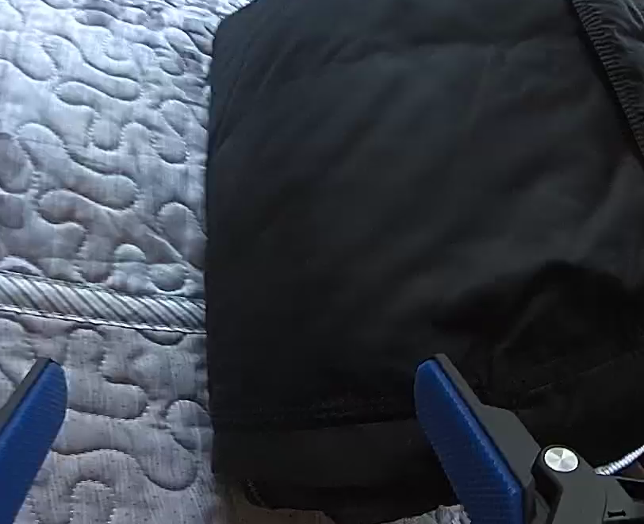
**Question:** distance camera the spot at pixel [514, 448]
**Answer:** 0.085 m.

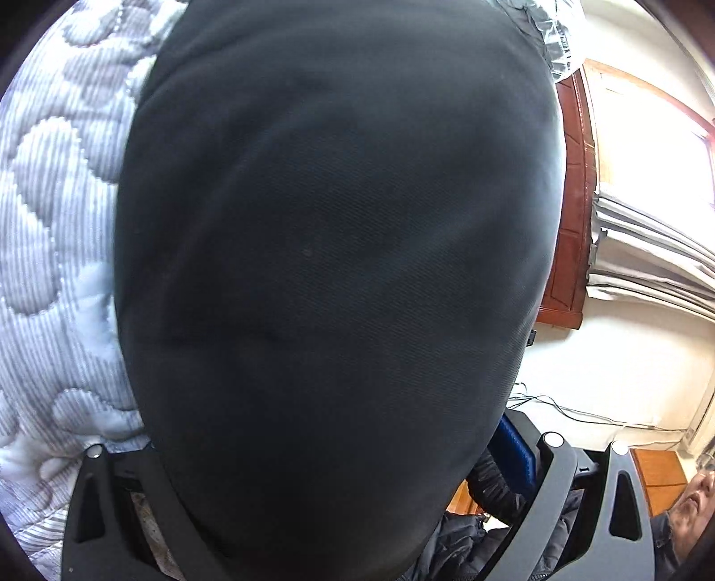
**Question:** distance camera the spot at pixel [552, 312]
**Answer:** 0.945 m.

